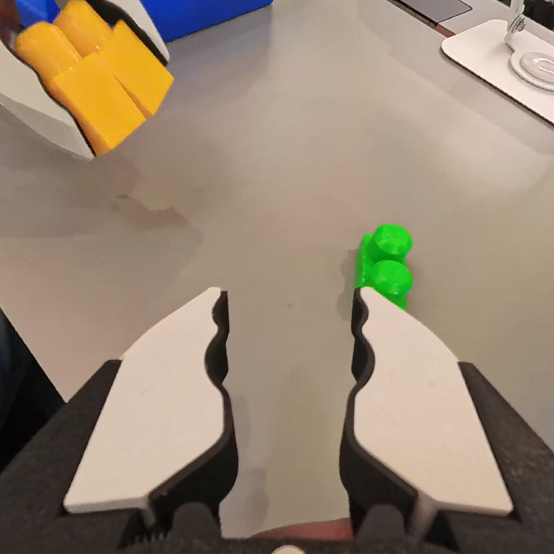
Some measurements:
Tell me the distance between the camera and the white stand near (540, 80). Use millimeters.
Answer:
457 millimetres from the camera.
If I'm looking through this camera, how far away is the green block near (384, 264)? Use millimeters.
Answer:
Maybe 233 millimetres.
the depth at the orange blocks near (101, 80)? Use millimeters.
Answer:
About 216 millimetres.
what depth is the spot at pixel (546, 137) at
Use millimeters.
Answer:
Depth: 407 millimetres.
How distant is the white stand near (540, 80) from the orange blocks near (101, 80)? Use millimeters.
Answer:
494 millimetres
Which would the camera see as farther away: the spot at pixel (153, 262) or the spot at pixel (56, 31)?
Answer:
Looks like the spot at pixel (153, 262).
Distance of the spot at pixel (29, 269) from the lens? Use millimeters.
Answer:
Approximately 250 millimetres.
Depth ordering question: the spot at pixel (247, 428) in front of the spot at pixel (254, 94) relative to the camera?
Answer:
Yes
